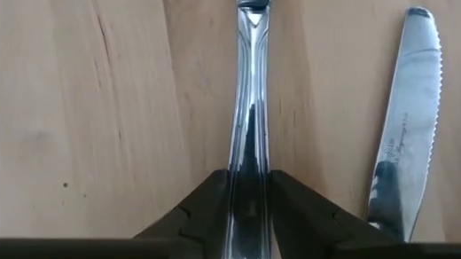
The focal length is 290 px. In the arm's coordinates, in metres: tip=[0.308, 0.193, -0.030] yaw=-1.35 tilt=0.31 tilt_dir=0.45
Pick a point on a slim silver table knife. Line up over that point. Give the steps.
Slim silver table knife: pixel (410, 126)
Where the gripper would land: (253, 181)
Error right in the picture ≈ 0.047 m
Error up in the picture ≈ 0.021 m
Picture right, in the arm's axes = (cos(yaw), sin(yaw)) = (cos(-1.35), sin(-1.35)) = (0.219, -0.976)
Picture up, in the arm's axes = (-sin(yaw), cos(yaw)) = (0.976, 0.219)
Move = error right × picture right + error up × picture up = 0.047 × (0.219, -0.976) + 0.021 × (0.976, 0.219) = (0.031, -0.041) m
New position = tip + move = (0.308, 0.193) + (0.031, -0.041) = (0.339, 0.152) m
Length of the move = √(0.031² + (-0.041)²) = 0.051 m
Already lined up (within 0.02 m)? 0.051 ≥ 0.02, so no
